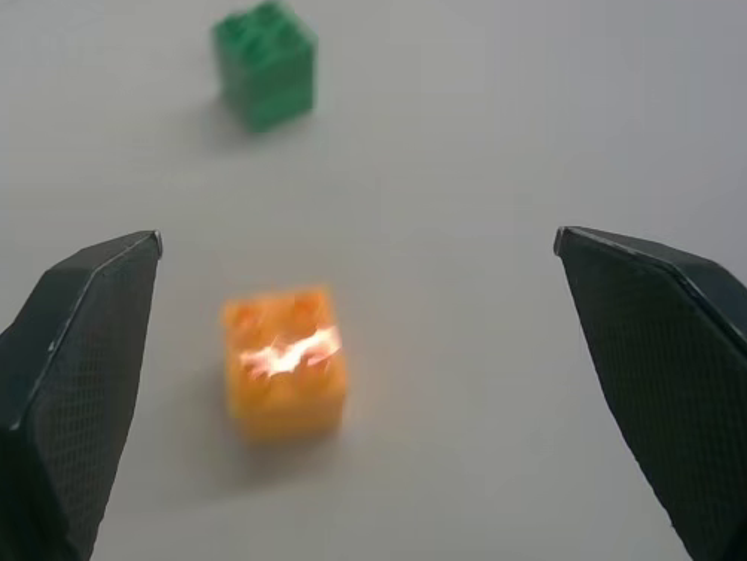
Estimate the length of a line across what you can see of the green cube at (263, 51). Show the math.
Physical size ~ 4.6 cm
Edges: (248, 12), (289, 118)
Size in pixels = sqrt((289 - 248)**2 + (118 - 12)**2) = 114 px
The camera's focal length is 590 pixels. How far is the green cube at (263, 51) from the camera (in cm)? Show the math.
Depth = focal length * physical size / size in pixels = 590 * 4.6 / 114 = 23.8 cm
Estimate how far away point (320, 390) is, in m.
0.156
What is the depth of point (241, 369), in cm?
15.8
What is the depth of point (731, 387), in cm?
6.2
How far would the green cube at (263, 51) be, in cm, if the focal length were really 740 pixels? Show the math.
Depth = focal length * physical size / size in pixels = 740 * 4.6 / 114 = 29.9 cm
